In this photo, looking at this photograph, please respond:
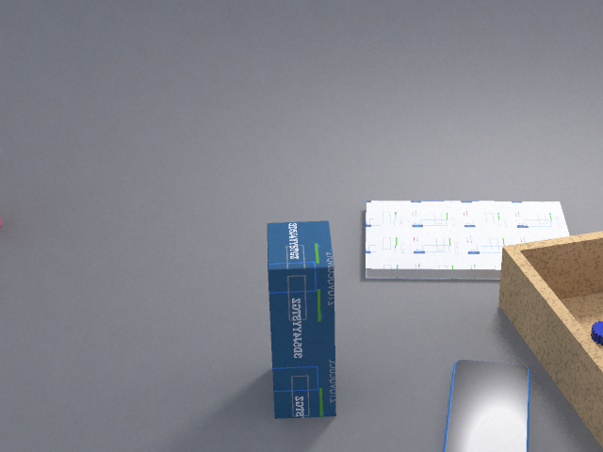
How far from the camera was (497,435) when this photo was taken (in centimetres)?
106.9

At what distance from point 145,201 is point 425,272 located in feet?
1.324

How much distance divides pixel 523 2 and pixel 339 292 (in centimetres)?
106.4

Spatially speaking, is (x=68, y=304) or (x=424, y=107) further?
(x=424, y=107)

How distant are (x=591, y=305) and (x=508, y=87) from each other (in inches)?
24.78

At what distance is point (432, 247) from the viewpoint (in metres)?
1.361

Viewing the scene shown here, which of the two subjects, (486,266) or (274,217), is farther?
(274,217)

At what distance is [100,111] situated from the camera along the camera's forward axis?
1.771m

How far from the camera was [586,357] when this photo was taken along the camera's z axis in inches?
42.09

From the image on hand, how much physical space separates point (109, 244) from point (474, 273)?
0.444m

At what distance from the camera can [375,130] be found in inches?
66.33

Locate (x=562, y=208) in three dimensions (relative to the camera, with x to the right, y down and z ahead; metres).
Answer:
(0.331, -0.022, 1.464)

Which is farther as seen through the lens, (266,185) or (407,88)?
(407,88)

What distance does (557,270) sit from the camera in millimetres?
1255

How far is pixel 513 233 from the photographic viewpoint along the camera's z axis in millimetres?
1385

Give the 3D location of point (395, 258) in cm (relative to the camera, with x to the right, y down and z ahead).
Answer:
(10.9, 3.8, 134.1)

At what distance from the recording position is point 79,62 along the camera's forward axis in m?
1.955
